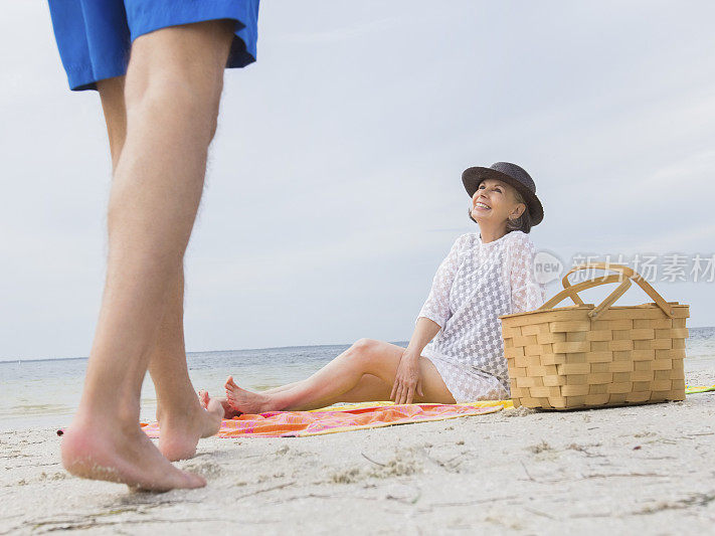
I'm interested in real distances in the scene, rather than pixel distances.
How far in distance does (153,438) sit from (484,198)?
2.32m

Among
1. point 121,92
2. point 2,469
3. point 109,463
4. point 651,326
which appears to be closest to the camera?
point 109,463

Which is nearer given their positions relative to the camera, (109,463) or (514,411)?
(109,463)

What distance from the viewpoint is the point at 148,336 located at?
3.70ft

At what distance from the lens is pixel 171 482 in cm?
122

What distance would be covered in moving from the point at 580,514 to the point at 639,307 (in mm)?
1917

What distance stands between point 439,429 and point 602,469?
1050 mm

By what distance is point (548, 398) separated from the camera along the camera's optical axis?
265 cm

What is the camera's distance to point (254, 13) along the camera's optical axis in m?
1.35

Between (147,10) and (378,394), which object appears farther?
(378,394)

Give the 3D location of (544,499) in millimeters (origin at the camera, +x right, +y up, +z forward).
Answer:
(306, -378, 1041)

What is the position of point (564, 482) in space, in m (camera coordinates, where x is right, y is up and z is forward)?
(0.38, -0.39, 1.16)

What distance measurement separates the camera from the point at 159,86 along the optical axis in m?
1.21

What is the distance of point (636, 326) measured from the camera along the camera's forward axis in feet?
8.81

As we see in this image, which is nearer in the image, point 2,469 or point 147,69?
point 147,69

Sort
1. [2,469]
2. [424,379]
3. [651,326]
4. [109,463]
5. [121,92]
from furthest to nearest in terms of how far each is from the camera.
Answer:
[424,379] > [651,326] > [2,469] > [121,92] > [109,463]

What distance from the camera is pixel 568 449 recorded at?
1503 millimetres

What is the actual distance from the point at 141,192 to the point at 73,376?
16944 millimetres

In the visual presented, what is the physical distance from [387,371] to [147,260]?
265 cm

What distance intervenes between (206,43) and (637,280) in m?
2.06

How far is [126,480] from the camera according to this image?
1.14m

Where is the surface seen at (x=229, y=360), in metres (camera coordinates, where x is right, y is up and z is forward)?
(-5.51, -4.00, 27.42)

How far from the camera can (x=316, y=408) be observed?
3692 millimetres
